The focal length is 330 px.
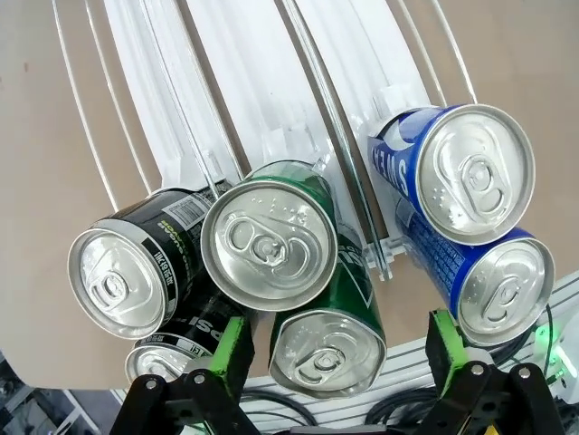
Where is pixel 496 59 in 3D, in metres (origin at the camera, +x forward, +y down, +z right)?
(0.208, -0.132, 0.171)

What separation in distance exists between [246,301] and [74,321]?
334mm

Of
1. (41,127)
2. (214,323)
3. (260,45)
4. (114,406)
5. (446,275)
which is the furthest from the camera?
(114,406)

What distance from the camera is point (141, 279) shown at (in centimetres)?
12.3

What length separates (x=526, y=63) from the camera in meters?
0.203

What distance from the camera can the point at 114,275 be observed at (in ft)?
0.404

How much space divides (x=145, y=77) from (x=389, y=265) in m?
0.256

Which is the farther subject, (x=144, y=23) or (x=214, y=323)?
(x=144, y=23)

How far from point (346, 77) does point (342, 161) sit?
0.206 ft

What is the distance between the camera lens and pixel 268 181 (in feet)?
0.371

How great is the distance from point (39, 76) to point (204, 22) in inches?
7.86

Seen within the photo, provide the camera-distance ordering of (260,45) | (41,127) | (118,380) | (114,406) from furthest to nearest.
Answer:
(114,406), (118,380), (41,127), (260,45)

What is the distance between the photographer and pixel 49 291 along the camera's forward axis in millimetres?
324

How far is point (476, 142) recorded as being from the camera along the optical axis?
0.329 feet

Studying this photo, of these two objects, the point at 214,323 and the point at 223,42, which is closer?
the point at 214,323

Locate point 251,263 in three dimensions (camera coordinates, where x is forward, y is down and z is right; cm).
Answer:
(11.9, 1.6, -1.3)

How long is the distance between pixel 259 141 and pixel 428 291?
0.191 meters

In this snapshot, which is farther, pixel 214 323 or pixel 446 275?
pixel 214 323

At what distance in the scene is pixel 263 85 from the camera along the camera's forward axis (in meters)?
0.229

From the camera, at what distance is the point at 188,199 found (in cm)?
17.3

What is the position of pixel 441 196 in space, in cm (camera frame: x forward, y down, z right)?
(10.6, -0.8, 5.3)

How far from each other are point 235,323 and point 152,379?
49mm

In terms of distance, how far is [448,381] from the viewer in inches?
3.63
